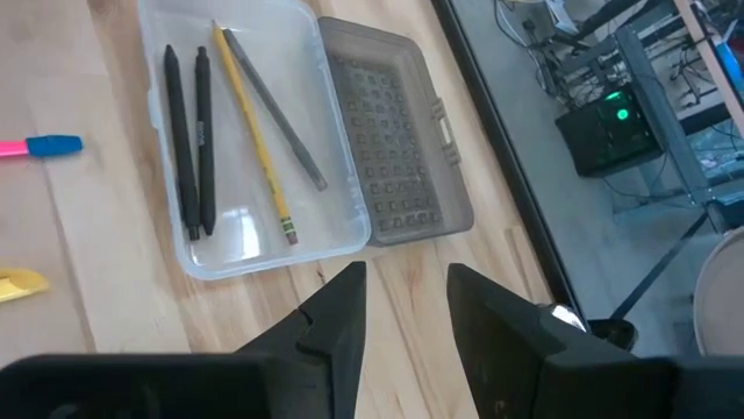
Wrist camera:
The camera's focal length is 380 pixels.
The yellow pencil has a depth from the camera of 29 cm.
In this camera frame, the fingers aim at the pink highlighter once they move up.
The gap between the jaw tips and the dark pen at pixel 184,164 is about 20 cm.
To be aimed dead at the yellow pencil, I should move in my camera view up.
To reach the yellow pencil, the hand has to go left.
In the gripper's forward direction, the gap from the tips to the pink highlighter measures 12 cm.
